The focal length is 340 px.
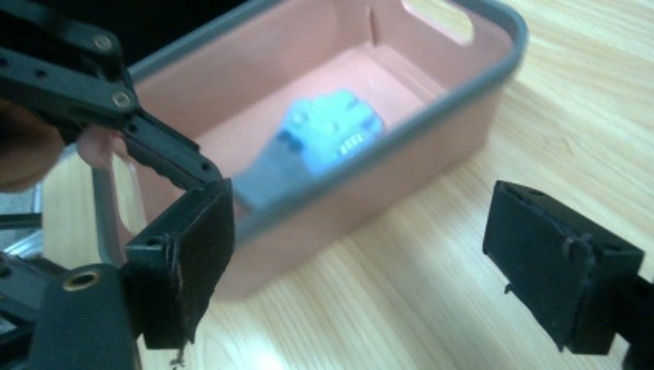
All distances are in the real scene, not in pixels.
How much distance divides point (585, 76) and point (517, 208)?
0.254 metres

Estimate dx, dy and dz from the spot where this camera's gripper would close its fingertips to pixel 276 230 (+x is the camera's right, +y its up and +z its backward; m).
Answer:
(-0.036, -0.019, -0.072)

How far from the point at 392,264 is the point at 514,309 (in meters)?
0.074

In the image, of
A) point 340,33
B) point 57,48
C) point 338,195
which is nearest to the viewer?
point 57,48

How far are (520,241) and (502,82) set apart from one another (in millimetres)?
130

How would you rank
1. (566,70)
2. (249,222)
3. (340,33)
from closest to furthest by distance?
(249,222) < (566,70) < (340,33)

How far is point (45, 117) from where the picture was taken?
5.27 inches

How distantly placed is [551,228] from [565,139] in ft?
0.690

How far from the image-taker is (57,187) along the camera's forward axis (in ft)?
1.136

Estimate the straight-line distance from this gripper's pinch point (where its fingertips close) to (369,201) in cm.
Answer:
10.7

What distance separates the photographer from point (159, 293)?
0.065 metres

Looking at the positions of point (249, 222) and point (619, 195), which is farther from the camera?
point (619, 195)

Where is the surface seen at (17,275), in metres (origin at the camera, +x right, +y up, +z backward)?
(-0.074, -0.022, -0.080)

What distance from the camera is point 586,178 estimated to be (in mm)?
221

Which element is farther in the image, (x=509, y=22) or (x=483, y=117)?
(x=483, y=117)

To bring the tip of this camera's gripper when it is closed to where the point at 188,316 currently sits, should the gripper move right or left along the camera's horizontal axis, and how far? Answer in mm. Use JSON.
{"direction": "left", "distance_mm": 37}

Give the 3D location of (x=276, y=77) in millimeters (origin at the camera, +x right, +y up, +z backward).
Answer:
(-48, 104, -327)

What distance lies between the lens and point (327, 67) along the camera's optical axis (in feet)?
1.114

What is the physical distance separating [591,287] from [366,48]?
0.317 meters

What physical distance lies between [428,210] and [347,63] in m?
0.177

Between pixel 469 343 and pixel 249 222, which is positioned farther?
pixel 469 343

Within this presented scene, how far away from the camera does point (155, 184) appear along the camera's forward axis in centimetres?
27.0

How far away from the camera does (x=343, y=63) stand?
33.6 cm

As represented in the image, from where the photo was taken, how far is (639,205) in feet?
0.670

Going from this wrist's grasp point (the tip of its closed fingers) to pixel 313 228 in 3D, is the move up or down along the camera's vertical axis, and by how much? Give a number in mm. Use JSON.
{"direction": "down", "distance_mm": 21}

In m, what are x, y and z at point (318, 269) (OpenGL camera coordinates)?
(-0.006, -0.059, -0.234)

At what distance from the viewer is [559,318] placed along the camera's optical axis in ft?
0.236
